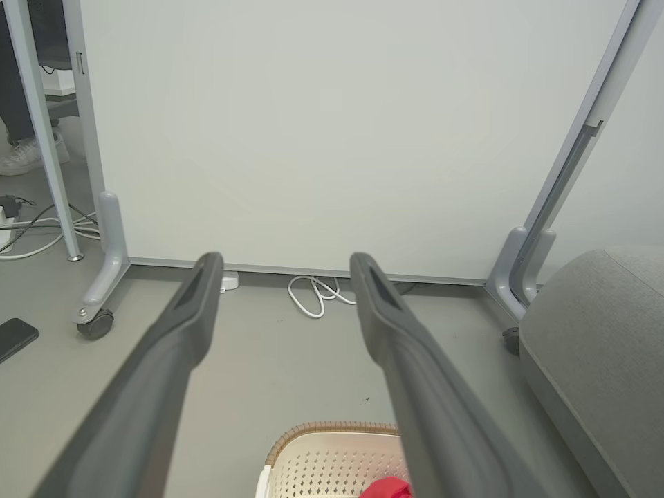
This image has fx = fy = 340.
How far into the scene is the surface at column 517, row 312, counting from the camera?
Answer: about 0.856m
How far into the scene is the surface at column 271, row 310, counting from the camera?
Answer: about 0.801m
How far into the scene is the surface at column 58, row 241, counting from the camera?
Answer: about 0.881m
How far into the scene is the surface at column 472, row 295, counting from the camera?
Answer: about 0.986m
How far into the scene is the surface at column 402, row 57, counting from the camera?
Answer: about 0.610m
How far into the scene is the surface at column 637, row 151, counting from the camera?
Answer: about 0.776m
